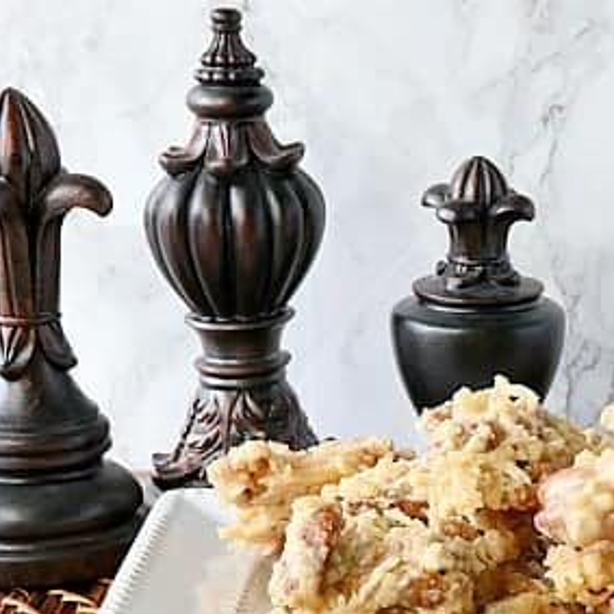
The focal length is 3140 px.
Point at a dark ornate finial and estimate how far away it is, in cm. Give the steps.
Pixel: (27, 380)
Edge pixels: (9, 90), (35, 584)
Apparent size = √((35 − 9)² + (584 − 90)²) = 495 px
Actual size ≈ 14.7 cm
Distance = focal length × actual size ÷ apparent size = 3140 × 14.7 ÷ 495 = 93.2 cm
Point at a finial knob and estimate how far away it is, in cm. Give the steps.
Pixel: (478, 239)
Edge pixels: (476, 157), (478, 304)
Apparent size = √((478 − 476)² + (304 − 157)²) = 147 px
Actual size ≈ 4.8 cm
Distance = focal length × actual size ÷ apparent size = 3140 × 4.8 ÷ 147 = 102.5 cm
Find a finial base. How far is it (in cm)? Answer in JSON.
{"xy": [31, 526], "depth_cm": 92.0}
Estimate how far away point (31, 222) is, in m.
0.926
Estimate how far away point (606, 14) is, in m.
1.104
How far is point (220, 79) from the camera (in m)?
0.987
